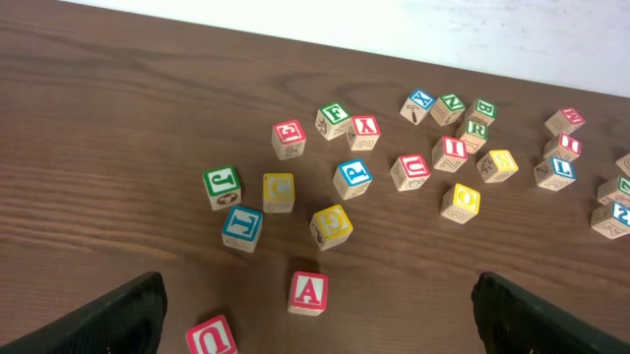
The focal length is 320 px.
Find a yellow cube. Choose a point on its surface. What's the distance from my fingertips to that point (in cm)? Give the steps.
Where the fingertips would meet: pixel (313, 290), depth ≈ 9.5 cm
Yellow cube: pixel (461, 201), depth ≈ 34.9 cm
Ahead = object depth - fingertip depth = 34.9 - 9.5 = 25.4 cm
Right of the fingertips ≈ 15.9 cm
Down from the fingertips ≈ -0.8 cm
Total distance = √(ahead² + right² + down²) = √(25.4² + 15.9² + (-0.8)²) = 30.0 cm
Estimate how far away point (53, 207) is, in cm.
30.0
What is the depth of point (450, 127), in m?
0.450
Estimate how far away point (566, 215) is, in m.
0.404
